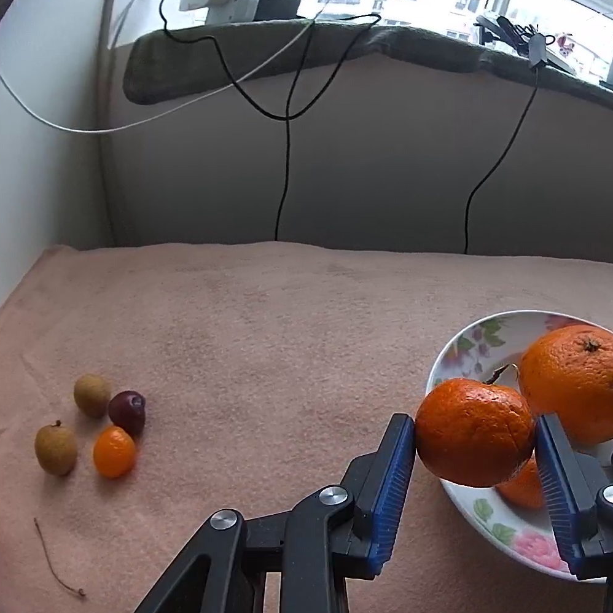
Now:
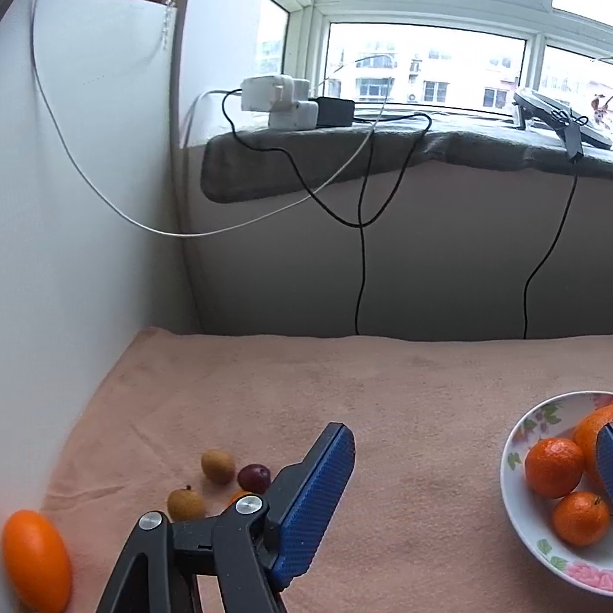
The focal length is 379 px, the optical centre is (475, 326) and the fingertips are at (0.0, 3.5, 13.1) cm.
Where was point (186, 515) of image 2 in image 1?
[51, 457]
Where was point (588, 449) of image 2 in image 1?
[541, 379]
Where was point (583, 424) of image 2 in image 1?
[534, 347]
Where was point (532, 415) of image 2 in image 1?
[469, 333]
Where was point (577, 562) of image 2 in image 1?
[528, 531]
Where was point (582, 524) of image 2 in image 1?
[530, 479]
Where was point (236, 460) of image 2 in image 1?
[112, 387]
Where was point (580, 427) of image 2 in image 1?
[529, 351]
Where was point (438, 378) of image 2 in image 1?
[357, 289]
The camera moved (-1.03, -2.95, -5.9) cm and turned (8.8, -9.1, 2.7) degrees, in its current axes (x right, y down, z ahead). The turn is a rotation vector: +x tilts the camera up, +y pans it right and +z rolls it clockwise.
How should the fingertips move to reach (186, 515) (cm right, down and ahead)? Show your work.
Same point in image 1: (51, 457)
Lens distortion: too large to triangulate
Depth ~ 16.5 cm
Right of the camera ~ -18.4 cm
Down from the camera ~ 12.0 cm
From the fingertips = (right, down, depth) - fingertips = (-18.4, 12.0, 16.5) - (0.0, 3.5, 13.1) = (-18.4, 8.5, 3.4) cm
Would closing now pinch that exact spot? no
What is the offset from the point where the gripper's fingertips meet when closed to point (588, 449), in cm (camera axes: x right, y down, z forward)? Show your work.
Same point in image 1: (541, 379)
Lens distortion: too large to triangulate
Depth ~ 23.5 cm
Right of the camera ~ 7.5 cm
Down from the camera ~ 8.2 cm
From the fingertips = (right, down, depth) - fingertips = (7.5, 8.2, 23.5) - (0.0, 3.5, 13.1) = (7.5, 4.7, 10.4) cm
Would closing now pinch that exact spot? no
